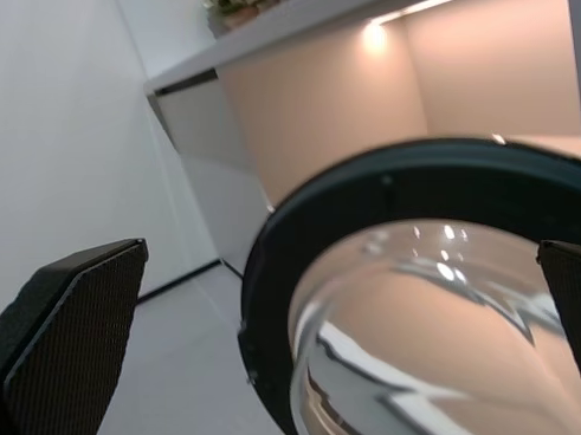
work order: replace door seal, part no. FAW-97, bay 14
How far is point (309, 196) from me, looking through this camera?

From where the picture was taken, point (309, 196) is about 39.1cm away.

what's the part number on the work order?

FAW-97

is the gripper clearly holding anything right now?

no, nothing looks gripped

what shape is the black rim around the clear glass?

a round ring

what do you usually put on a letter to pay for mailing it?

a postage stamp

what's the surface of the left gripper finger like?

it has fine ridges running across its dark face.

